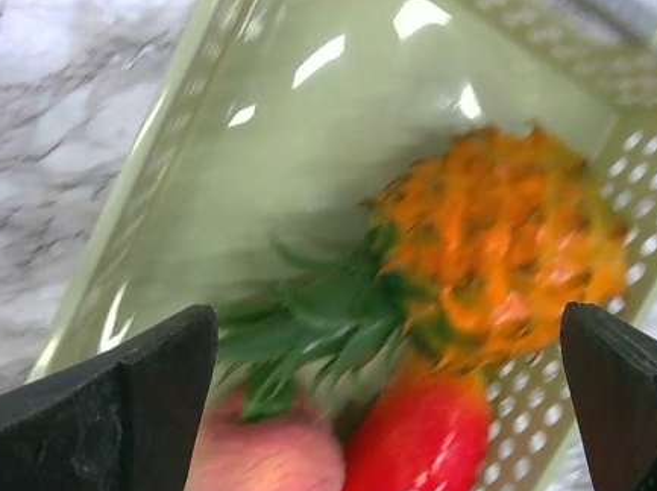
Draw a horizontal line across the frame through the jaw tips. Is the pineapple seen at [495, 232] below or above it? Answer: above
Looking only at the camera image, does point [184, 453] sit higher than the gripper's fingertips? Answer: no
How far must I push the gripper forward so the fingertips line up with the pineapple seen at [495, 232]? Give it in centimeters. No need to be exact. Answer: roughly 6 cm
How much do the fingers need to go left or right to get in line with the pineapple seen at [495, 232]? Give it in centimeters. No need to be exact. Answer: right by 4 cm
